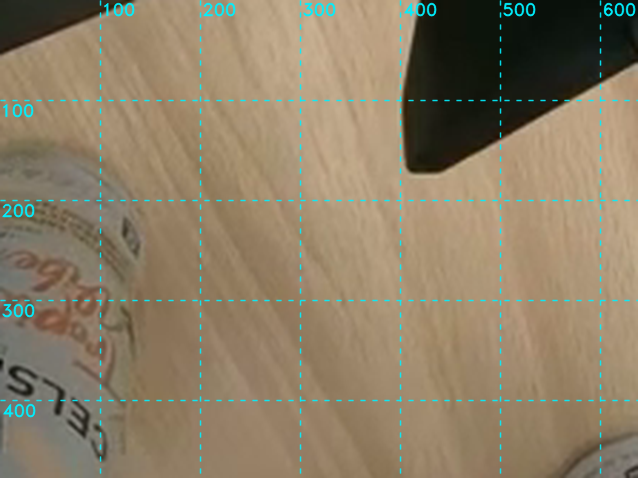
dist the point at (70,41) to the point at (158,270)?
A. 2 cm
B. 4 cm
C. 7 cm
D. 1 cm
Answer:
C
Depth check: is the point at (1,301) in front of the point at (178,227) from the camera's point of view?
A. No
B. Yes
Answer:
B
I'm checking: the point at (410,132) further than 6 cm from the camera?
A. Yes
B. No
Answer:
A
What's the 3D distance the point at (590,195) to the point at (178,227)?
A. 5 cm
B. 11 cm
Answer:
B
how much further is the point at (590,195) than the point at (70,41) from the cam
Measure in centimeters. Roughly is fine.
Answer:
4 cm
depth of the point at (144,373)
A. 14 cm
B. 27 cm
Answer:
B
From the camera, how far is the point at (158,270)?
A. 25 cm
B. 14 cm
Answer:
A
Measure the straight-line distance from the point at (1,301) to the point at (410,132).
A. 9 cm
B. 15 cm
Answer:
A
